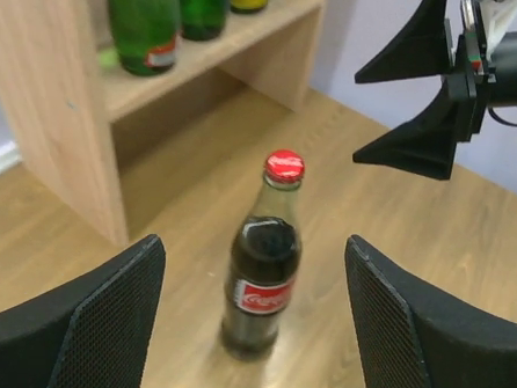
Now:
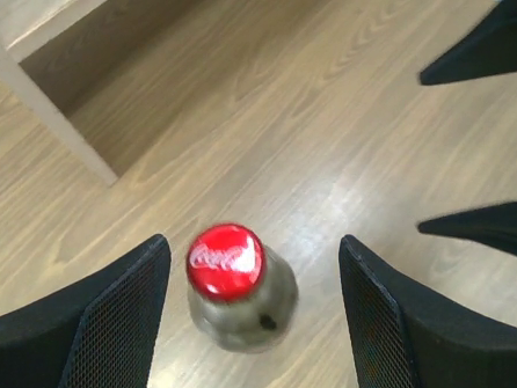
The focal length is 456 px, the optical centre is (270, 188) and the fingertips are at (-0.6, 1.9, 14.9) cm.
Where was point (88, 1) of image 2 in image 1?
[153, 92]
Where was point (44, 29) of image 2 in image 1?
[129, 103]
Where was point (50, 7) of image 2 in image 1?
[132, 92]
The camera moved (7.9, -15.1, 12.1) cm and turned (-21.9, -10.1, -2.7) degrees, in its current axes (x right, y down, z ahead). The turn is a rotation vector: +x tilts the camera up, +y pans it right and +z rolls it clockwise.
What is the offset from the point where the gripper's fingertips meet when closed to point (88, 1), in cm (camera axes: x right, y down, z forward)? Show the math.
Match in image 1: (153, 92)
Lens distortion: small
Corrected for the turn = (153, 92) rotated by (21.9, 10.1, 2.7) degrees = (234, -115)
Parallax in x = 234 − 88 = 146 px
Pixels from centre = 234 − 270 = -36 px
Depth = (focal length × move right − pixels from centre × move ahead) ÷ parallax = (456 × 7.9 − (-36) × 12.1) ÷ 146 = (3602.4 − (-435.6)) ÷ 146 = 4038 ÷ 146 = 27.7 cm
Right of the camera ≈ -11.2 cm
Down from the camera ≈ -11.5 cm
From the fingertips = (right, down, depth) − fingertips = (-11.2, -11.5, 27.7) − (-0.6, 1.9, 14.9) = (-10.6, -13.4, 12.8) cm
Between the fingers? no
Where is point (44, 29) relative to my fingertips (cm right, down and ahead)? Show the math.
Match in image 1: (129, 103)
Lens distortion: small
Corrected for the turn = (129, 103) rotated by (21.9, 10.1, 2.7) degrees = (208, -100)
Parallax in x = 208 − 44 = 164 px
Pixels from centre = 208 − 270 = -62 px
Depth = (focal length × move right − pixels from centre × move ahead) ÷ parallax = (456 × 7.9 − (-62) × 12.1) ÷ 164 = (3602.4 − (-750.2)) ÷ 164 = 4352.6 ÷ 164 = 26.5 cm
Right of the camera ≈ -13.3 cm
Down from the camera ≈ -9.4 cm
From the fingertips = (right, down, depth) − fingertips = (-13.3, -9.4, 26.5) − (-0.6, 1.9, 14.9) = (-12.7, -11.3, 11.6) cm
Between the fingers? no
